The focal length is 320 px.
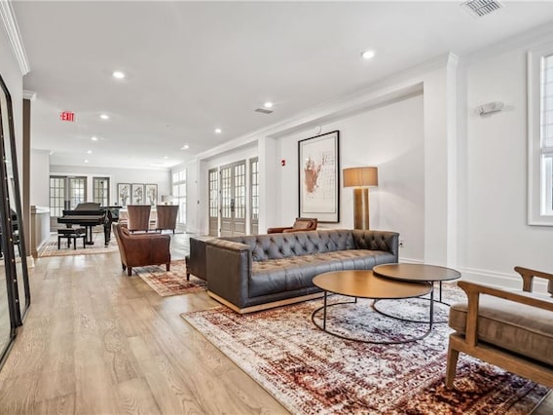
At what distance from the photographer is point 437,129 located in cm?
416

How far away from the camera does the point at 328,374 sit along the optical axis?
1.92 meters

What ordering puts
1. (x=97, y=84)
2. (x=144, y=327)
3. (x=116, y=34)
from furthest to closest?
(x=97, y=84) > (x=116, y=34) > (x=144, y=327)

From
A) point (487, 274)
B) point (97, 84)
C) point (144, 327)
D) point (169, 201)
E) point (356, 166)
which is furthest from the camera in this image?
point (169, 201)

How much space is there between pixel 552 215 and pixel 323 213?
136 inches

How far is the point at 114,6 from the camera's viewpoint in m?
2.85

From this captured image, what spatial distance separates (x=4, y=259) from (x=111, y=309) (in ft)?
3.49

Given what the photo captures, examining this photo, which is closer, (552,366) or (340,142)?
(552,366)

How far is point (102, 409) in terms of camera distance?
5.17ft

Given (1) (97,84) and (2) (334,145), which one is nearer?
(1) (97,84)

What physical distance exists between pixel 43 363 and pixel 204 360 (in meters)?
1.05

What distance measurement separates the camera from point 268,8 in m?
2.95

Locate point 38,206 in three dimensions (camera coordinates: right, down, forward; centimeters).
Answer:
(-731, -5, 955)

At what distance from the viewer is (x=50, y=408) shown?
5.19 feet

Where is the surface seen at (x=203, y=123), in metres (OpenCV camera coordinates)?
(-1.59, -1.84, 6.91)

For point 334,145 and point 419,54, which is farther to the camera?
point 334,145

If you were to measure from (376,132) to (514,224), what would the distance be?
2.39m

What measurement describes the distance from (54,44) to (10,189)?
178 cm

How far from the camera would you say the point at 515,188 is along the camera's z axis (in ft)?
12.1

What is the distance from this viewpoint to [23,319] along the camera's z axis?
9.19ft

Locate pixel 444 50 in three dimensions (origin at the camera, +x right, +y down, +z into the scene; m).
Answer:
(2.03, -1.90, 3.90)

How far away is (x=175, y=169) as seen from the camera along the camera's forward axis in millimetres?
13810

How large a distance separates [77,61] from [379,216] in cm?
480
